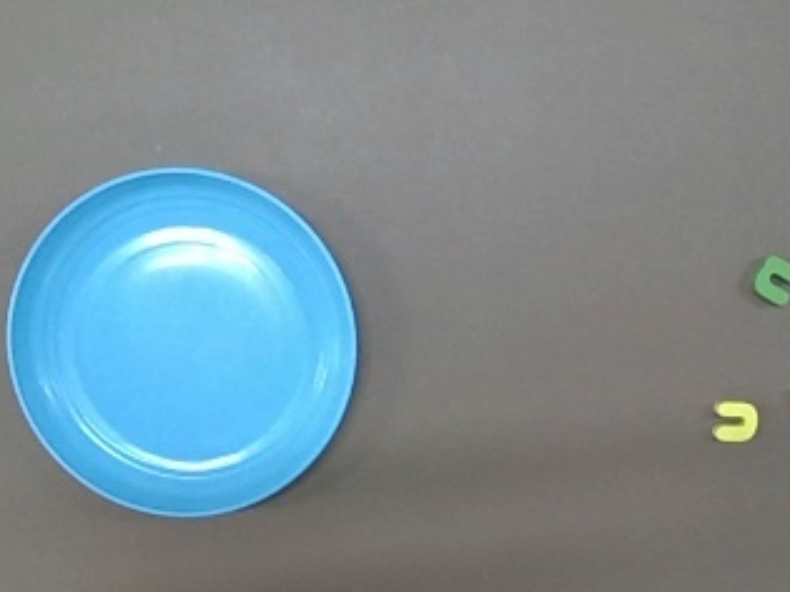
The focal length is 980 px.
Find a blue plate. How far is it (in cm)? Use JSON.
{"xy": [181, 342], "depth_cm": 56.6}
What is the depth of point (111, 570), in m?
0.595
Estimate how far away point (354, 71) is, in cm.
54.6
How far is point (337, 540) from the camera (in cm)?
59.2
